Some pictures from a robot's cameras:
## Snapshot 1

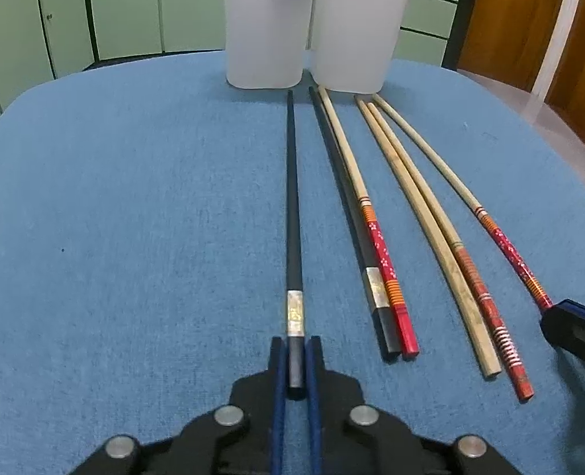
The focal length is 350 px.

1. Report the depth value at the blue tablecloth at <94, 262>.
I'd estimate 14.7 centimetres.
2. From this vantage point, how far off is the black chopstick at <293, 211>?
That's 17.4 centimetres.
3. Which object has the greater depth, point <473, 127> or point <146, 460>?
I'd go with point <473, 127>.
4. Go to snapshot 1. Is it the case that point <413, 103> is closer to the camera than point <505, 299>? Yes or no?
no
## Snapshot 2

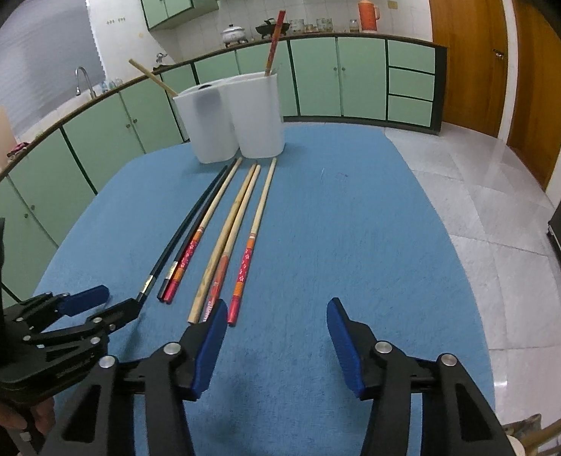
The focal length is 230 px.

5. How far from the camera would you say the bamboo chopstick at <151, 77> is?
I'd estimate 23.6 centimetres.
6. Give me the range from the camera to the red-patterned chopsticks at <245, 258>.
Estimated at 19.5 centimetres.
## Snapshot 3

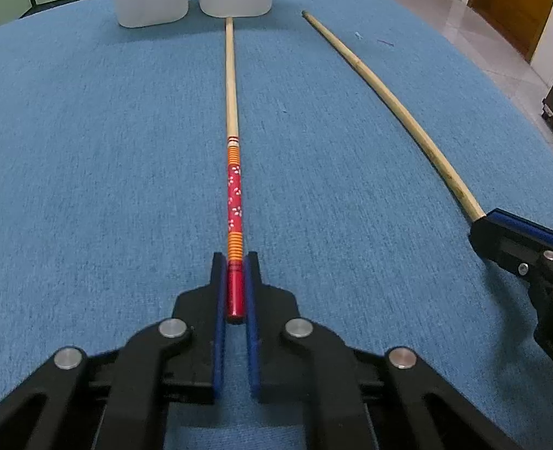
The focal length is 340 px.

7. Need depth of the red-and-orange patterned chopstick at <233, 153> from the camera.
I'd say 15.6 centimetres.
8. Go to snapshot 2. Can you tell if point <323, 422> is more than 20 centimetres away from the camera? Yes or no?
no
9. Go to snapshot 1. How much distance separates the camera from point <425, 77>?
About 35.3 centimetres.
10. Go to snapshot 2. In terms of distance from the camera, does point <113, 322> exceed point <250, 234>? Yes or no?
no
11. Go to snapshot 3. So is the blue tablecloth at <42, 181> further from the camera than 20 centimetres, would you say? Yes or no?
no
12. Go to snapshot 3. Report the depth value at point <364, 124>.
I'd estimate 18.2 centimetres.
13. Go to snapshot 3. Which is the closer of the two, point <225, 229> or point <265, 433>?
Point <265, 433>, by the look of it.
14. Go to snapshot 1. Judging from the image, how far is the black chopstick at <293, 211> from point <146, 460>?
That's roughly 13.3 centimetres.
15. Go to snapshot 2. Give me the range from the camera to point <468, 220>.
It's about 83.2 centimetres away.
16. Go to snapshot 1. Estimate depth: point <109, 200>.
Somewhere near 17.6 centimetres.
